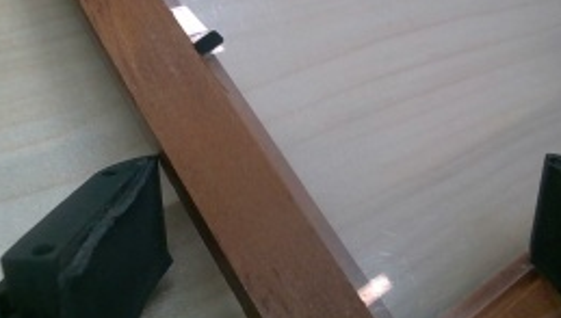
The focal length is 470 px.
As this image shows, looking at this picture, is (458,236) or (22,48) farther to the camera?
(458,236)

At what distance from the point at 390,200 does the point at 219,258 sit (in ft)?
0.256

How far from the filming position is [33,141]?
0.117m

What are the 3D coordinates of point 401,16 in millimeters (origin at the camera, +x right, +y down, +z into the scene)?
(47, -55, 178)

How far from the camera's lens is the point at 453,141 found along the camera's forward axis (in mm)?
162

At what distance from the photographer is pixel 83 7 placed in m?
0.096

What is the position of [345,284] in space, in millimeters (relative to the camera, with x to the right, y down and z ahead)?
(11, 21, 79)

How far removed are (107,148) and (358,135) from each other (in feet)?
0.244

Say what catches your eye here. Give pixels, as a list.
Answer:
- clear lid [406,76]

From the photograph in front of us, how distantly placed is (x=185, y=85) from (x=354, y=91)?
0.078 meters

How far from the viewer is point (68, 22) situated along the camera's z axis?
0.431ft

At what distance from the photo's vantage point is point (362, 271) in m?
0.130

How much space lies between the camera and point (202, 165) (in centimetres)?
8.4

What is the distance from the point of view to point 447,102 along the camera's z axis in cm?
16.8

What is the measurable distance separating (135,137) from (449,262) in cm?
9.9

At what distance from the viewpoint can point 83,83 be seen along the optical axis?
126mm

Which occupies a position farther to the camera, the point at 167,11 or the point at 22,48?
the point at 22,48

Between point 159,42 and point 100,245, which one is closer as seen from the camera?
point 100,245
